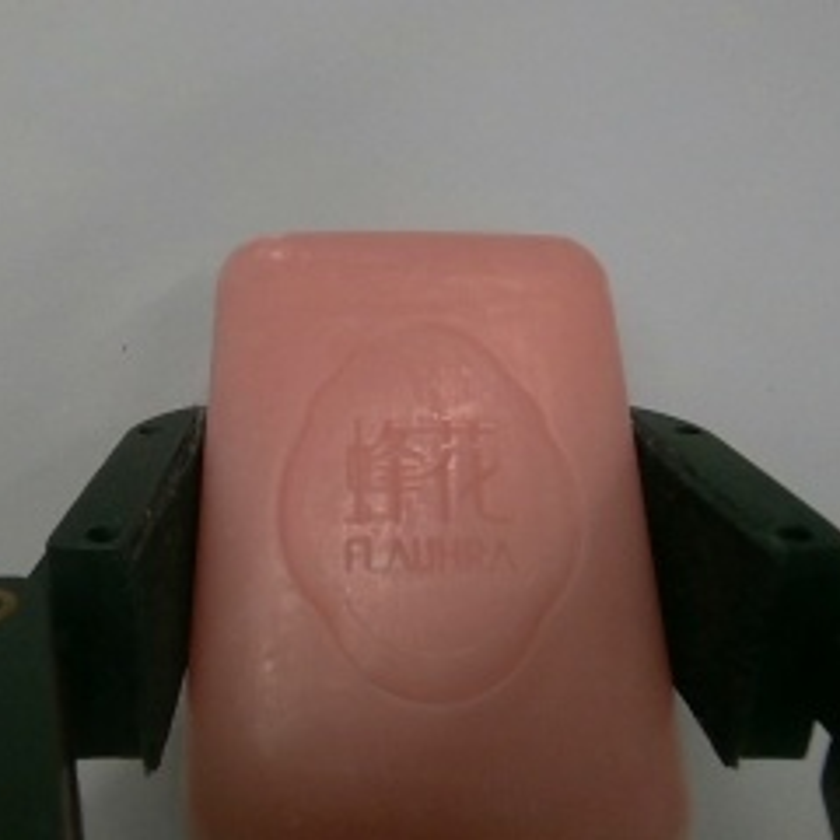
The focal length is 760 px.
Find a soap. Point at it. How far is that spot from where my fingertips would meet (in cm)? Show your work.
Where the fingertips would meet: pixel (394, 470), depth ≈ 11.4 cm
Soap: pixel (435, 526), depth ≈ 7.3 cm
Forward = object depth − fingertip depth = 7.3 − 11.4 = -4.1 cm
Right of the fingertips ≈ 0.1 cm
Down from the fingertips ≈ 0.3 cm
Straight-line distance = √(forward² + right² + down²) = √((-4.1)² + 0.1² + 0.3²) = 4.1 cm
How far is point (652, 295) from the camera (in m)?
0.127
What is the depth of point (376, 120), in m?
0.142
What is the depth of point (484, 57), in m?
0.148
